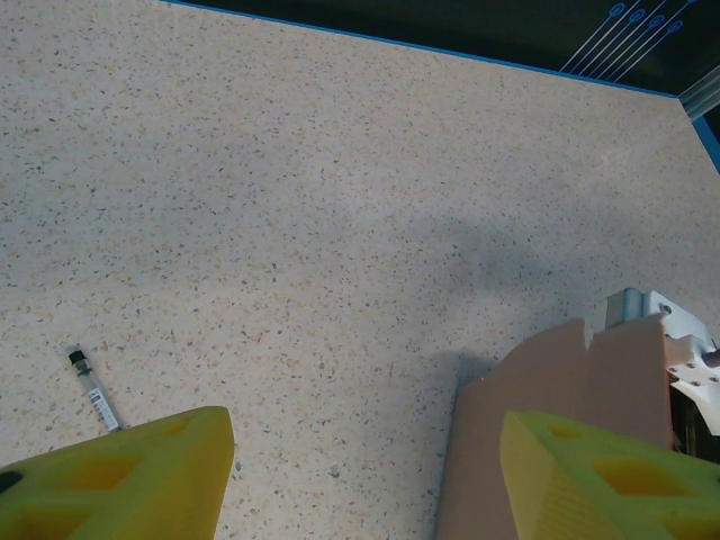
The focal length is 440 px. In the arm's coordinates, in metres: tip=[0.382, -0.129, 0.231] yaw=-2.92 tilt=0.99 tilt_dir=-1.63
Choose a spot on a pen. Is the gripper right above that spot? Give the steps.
Pen: pixel (86, 376)
Spot straight below the gripper: (237, 465)
Gap right in the image ~ -0.096 m
Gap up in the image ~ 0.046 m
Image right, in the arm's axes = (cos(yaw), sin(yaw)) = (cos(-2.92), sin(-2.92)) = (-0.976, -0.220)
Image up, in the arm's axes = (-sin(yaw), cos(yaw)) = (0.220, -0.976)
Move = gap right * image right + gap up * image up = -0.096 * (-0.976, -0.220) + 0.046 * (0.220, -0.976) = (0.104, -0.024) m
Target = tip + move = (0.382, -0.129) + (0.104, -0.024) = (0.486, -0.153) m
Length of the move = sqrt(0.104**2 + (-0.024)**2) = 0.107 m
Lined up (within 0.02 m)? 0.107 >= 0.02, so no
